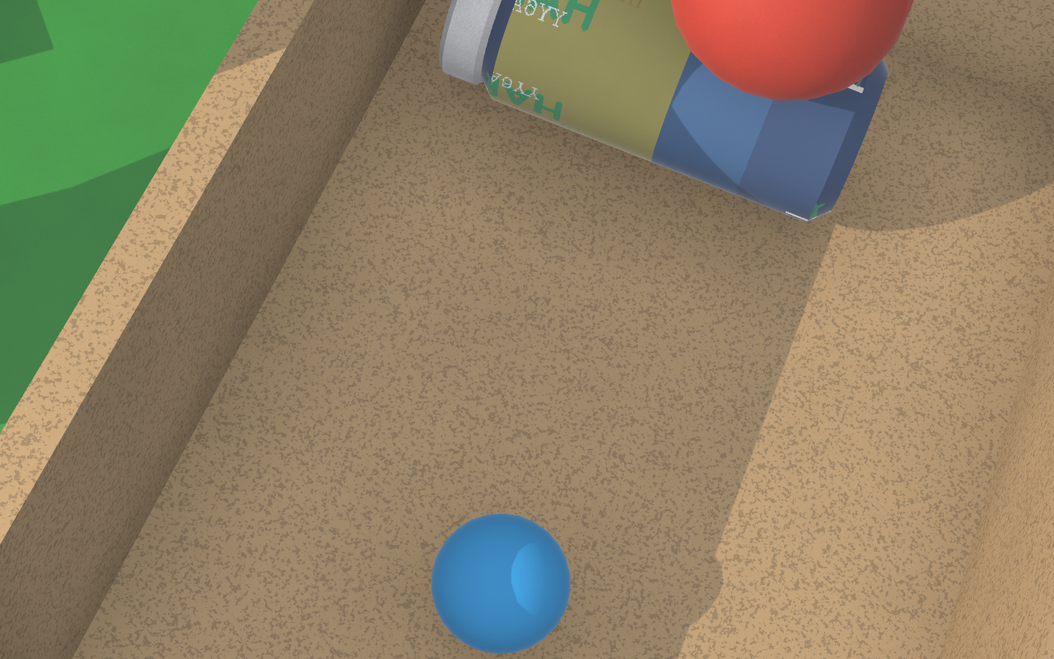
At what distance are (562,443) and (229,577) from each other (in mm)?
110

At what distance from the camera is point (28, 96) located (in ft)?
2.104

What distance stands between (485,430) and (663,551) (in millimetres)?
66

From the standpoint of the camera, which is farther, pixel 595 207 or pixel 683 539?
pixel 595 207

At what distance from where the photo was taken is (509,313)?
0.621 m

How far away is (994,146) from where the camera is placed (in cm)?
67.7

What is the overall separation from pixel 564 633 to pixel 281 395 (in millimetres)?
114

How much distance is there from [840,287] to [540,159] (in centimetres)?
10.9

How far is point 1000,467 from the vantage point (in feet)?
1.984

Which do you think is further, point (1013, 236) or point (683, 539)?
point (1013, 236)

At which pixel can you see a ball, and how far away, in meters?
[501, 583], 0.536 meters

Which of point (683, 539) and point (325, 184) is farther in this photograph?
point (325, 184)

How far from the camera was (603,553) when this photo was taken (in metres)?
0.585

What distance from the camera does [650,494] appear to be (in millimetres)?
596

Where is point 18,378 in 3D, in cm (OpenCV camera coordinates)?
(-15.5, 1.5, 59.2)

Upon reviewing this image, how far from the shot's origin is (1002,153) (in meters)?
0.676

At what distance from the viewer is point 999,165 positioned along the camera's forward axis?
0.673 meters

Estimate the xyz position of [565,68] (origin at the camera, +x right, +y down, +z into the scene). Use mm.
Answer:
(12, -82, 614)
